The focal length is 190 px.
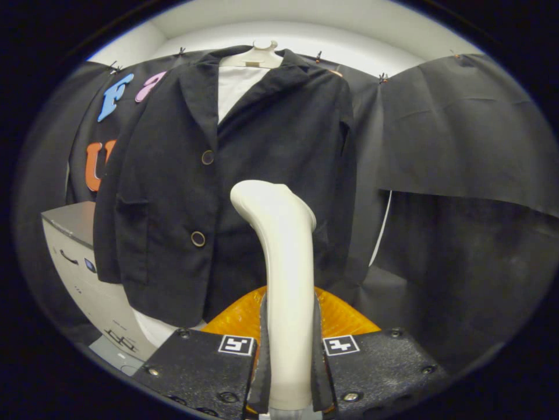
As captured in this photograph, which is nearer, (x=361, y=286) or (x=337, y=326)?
(x=337, y=326)

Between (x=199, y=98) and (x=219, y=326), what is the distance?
1.131 ft

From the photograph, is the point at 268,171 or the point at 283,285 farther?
the point at 268,171

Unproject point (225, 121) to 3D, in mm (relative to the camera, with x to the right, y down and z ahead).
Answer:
(-84, -153, 247)

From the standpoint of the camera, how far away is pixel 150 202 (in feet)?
0.77

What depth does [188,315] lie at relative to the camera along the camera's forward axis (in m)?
0.23

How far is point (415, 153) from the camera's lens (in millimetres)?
539

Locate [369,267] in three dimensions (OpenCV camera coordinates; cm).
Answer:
(42.1, 31.2, 77.5)

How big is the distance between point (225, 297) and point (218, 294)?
1.1cm

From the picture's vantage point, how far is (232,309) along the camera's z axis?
9.9 cm

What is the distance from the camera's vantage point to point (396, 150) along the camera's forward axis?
2.107ft

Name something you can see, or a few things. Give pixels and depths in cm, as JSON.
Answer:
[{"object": "dark jacket", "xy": [241, 175], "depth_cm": 25.7}]

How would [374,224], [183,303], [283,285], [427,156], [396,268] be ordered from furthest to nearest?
[374,224] > [396,268] > [427,156] > [183,303] > [283,285]

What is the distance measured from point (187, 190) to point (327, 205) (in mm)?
210

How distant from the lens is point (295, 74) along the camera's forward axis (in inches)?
9.81

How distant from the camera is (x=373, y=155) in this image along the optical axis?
0.77 meters

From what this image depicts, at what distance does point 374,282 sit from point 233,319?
32.10 inches

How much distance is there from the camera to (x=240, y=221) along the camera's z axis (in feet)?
0.80
